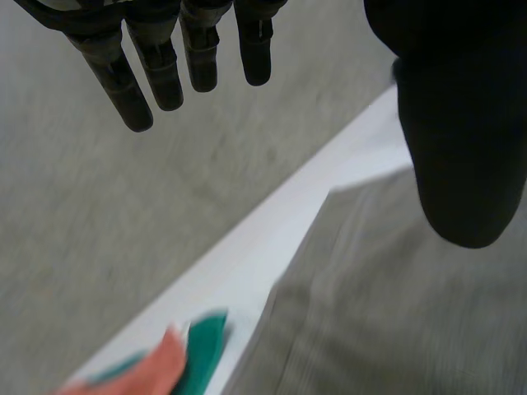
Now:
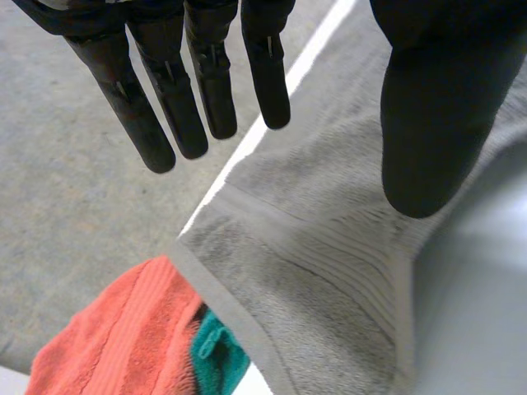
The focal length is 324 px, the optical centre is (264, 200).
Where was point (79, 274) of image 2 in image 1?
[16, 343]
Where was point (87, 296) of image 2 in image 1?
[16, 369]
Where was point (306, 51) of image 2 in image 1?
[295, 178]
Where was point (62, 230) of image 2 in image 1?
[16, 295]
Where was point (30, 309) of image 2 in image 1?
out of view
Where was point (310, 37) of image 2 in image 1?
[303, 164]
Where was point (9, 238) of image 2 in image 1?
out of view
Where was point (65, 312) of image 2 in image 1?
out of view
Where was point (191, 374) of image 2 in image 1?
out of view
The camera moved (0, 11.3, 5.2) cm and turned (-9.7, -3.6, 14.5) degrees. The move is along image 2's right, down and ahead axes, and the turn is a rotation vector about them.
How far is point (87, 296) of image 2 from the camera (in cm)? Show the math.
Same point in image 1: (16, 369)
Lens distortion: small
With the camera's turn undone = (16, 369) rotated by (9.7, 3.6, -14.5) degrees = (102, 346)
Shift in y = 346 - 296 = 50 px
Pixels from centre = 346 - 200 = 146 px
Depth = (focal length * move down - pixels from centre * move ahead) / shift = (324 * 11.3 - 146 * 5.2) / 50 = (3661.2 - 759.2) / 50 = 2902 / 50 = 58.0 cm
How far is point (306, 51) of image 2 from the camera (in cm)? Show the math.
Same point in image 1: (295, 178)
Lens distortion: small
With the camera's turn undone = (295, 178) rotated by (9.7, 3.6, -14.5) degrees = (303, 112)
Shift in y = 112 - 51 = 61 px
Pixels from centre = 112 - 200 = -88 px
Depth = (focal length * move down - pixels from centre * move ahead) / shift = (324 * 11.3 - (-88) * 5.2) / 61 = (3661.2 - (-457.6)) / 61 = 4118.8 / 61 = 67.5 cm
